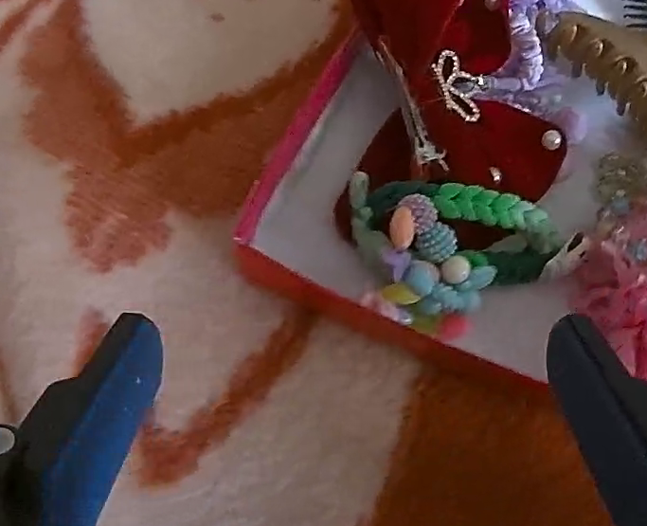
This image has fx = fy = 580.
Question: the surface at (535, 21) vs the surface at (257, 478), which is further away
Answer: The surface at (535, 21).

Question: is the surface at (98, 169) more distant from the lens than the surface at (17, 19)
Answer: Nope.

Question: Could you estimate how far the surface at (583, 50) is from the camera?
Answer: 23.2 centimeters.

